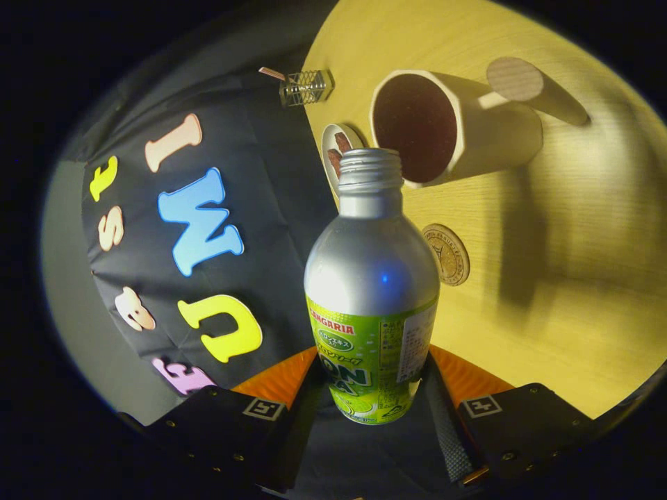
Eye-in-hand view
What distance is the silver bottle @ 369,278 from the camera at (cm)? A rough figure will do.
8 cm.

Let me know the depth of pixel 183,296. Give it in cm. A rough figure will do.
70 cm.

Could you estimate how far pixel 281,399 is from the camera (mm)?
79 mm.

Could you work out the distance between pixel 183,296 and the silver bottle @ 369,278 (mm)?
871 mm.

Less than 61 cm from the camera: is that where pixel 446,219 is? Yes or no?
Yes.

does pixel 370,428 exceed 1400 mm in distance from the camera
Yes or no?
No.

